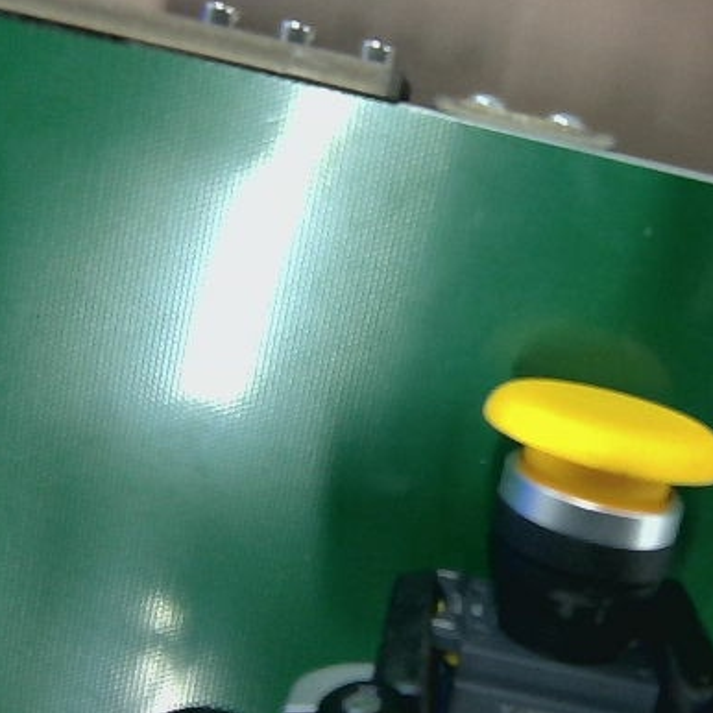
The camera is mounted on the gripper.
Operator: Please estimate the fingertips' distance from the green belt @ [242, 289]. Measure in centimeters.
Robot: 8.4 cm, roughly.
